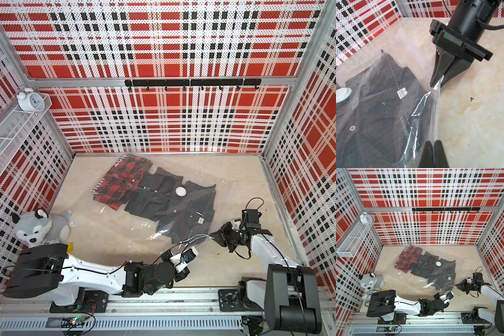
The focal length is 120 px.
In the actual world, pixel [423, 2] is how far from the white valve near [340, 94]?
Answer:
55.9 cm.
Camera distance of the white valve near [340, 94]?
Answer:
34.7 cm.
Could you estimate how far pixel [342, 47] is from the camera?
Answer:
62.5 cm.
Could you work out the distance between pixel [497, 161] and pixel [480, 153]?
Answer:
2.4 cm.
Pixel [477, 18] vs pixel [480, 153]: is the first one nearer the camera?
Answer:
Yes.
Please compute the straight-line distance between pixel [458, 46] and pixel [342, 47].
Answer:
64.3 cm.
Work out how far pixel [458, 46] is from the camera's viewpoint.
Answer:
16.5 cm.
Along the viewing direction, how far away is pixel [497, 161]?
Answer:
16.7 cm.
